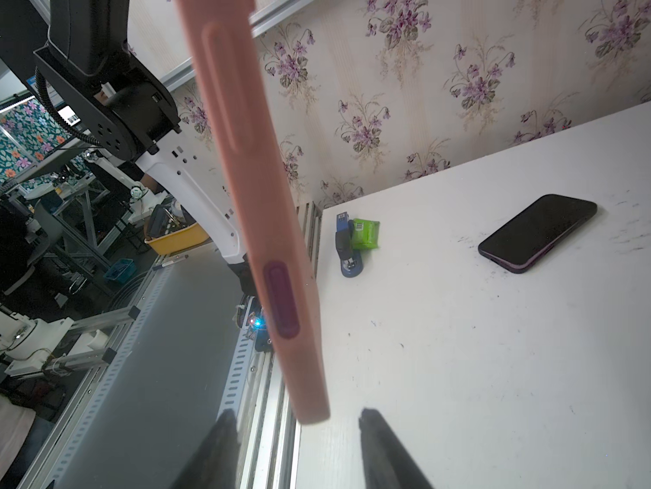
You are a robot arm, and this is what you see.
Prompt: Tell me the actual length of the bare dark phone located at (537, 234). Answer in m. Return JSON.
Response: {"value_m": 0.157}

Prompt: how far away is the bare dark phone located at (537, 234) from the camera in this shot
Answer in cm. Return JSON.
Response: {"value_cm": 42.3}

